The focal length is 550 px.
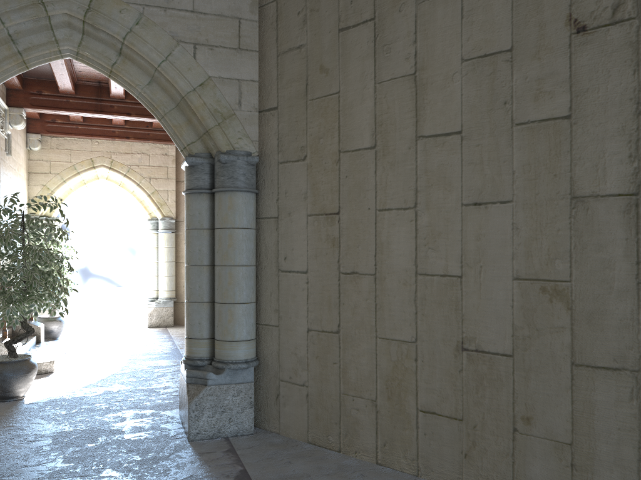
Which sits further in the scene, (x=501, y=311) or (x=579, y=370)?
(x=501, y=311)

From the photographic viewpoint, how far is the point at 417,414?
2.79 m

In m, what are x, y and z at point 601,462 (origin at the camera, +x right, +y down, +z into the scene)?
(1.12, 0.79, 2.21)

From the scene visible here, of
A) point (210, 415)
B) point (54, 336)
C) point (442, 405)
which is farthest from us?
point (54, 336)

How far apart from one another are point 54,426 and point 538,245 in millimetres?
3162

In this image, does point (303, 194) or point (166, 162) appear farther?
point (166, 162)

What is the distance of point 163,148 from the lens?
8868 millimetres

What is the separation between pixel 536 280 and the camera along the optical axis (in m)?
2.39

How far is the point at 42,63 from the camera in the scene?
3268 millimetres

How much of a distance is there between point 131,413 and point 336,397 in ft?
5.45

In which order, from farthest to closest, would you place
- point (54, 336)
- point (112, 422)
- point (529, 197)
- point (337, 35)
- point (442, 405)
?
point (54, 336), point (112, 422), point (337, 35), point (442, 405), point (529, 197)

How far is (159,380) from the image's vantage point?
5008mm

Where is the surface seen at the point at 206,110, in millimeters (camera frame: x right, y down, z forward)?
(-690, -941, 3365)

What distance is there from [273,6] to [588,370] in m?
2.75

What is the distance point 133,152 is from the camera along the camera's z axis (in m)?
8.71

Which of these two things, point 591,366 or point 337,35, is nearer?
point 591,366

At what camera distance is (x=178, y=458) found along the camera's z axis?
3.05 m

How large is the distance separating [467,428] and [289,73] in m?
2.27

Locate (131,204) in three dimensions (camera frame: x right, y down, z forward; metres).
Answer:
(-3.57, -1.16, 10.48)

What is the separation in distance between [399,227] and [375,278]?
31 cm

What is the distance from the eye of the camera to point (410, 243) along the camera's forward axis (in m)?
2.81

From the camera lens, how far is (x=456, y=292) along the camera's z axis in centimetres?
264

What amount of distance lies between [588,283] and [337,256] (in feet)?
4.39
